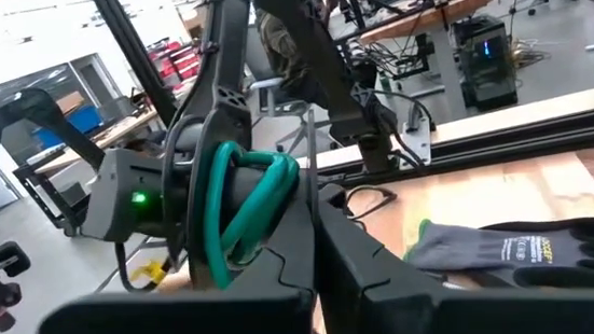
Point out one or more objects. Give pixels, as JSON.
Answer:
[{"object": "green cord", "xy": [240, 210]}]

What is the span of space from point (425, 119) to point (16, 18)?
5.926 m

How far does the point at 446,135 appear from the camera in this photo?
27.20 inches

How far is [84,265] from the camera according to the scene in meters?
2.728

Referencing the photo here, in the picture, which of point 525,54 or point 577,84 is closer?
point 577,84

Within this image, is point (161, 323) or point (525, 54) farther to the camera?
point (525, 54)

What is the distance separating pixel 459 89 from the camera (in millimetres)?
2100

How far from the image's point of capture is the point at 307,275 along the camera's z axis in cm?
6.3

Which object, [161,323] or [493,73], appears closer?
[161,323]

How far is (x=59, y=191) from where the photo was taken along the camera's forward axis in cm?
331.0

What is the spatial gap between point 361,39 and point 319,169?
5.106ft

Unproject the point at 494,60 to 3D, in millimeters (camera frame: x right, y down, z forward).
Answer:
(1369, -740, 2466)

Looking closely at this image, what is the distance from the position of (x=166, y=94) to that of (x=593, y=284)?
67.3 centimetres

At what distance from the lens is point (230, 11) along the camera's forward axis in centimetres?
37.8

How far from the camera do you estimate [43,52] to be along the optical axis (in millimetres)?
4719

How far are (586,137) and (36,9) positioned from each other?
6199mm

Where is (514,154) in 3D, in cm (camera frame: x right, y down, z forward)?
(33.0, -1.9, 54.4)

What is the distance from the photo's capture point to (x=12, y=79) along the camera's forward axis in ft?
14.906
